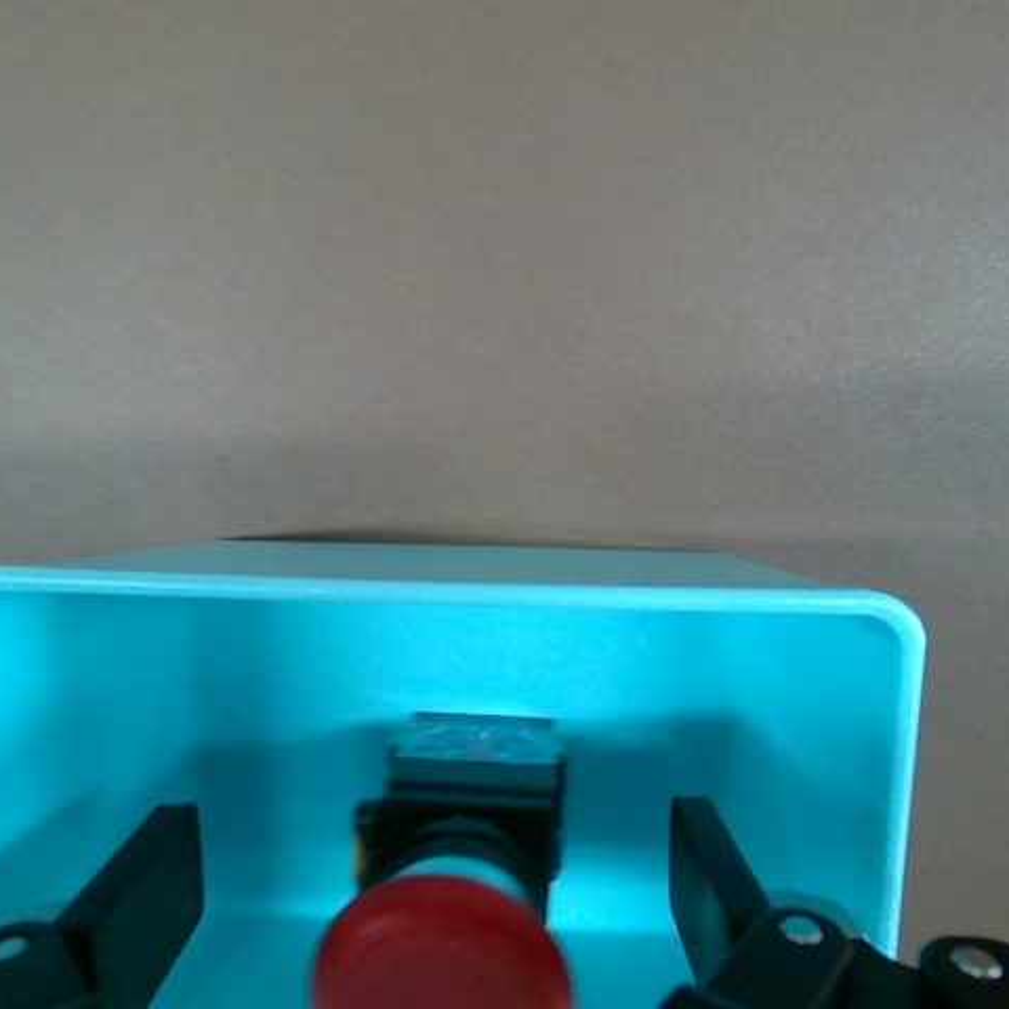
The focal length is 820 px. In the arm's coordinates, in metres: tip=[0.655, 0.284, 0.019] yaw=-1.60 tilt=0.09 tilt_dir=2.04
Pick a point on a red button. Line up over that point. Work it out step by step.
Red button: pixel (444, 961)
Going straight down, the gripper lands at: (438, 821)
Gap right in the picture ~ 0.008 m
Gap up in the picture ~ 0.007 m (measured in the arm's xy plane; from this camera angle, the point appears below the landing spot)
Picture right, in the arm's axes = (cos(yaw), sin(yaw)) = (cos(-1.60), sin(-1.60)) = (-0.029, -1.000)
Picture up, in the arm's axes = (-sin(yaw), cos(yaw)) = (1.000, -0.029)
Move = gap right * picture right + gap up * picture up = 0.008 * (-0.029, -1.000) + 0.007 * (1.000, -0.029) = (0.007, -0.008) m
Target = tip + move = (0.655, 0.284) + (0.007, -0.008) = (0.662, 0.276) m
Distance to move = sqrt(0.007**2 + (-0.008)**2) = 0.011 m
Lined up to begin with (within 0.02 m)? 0.011 < 0.02, so yes
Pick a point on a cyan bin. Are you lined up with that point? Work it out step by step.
Cyan bin: pixel (421, 598)
Going straight down, the gripper lands at: (438, 821)
Gap right in the picture ~ 0.004 m
Gap up in the picture ~ 0.054 m
Picture right, in the arm's axes = (cos(yaw), sin(yaw)) = (cos(-1.60), sin(-1.60)) = (-0.029, -1.000)
Picture up, in the arm's axes = (-sin(yaw), cos(yaw)) = (1.000, -0.029)
Move = gap right * picture right + gap up * picture up = 0.004 * (-0.029, -1.000) + 0.054 * (1.000, -0.029) = (0.054, -0.006) m
Target = tip + move = (0.655, 0.284) + (0.054, -0.006) = (0.709, 0.278) m
Distance to move = sqrt(0.054**2 + (-0.006)**2) = 0.054 m
Lined up (within 0.02 m)? 0.054 >= 0.02, so no
